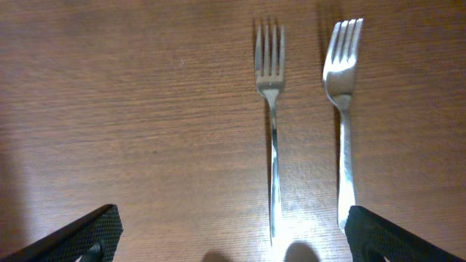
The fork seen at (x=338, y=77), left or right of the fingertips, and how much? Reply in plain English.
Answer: 3.5 in right, approximately.
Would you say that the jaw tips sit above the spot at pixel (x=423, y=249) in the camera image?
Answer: Yes.
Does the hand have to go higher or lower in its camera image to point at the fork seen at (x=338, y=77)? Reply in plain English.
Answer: Should be up.
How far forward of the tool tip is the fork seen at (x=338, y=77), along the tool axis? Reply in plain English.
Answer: Around 5.0 in forward.
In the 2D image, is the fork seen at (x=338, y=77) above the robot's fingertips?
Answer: Yes.
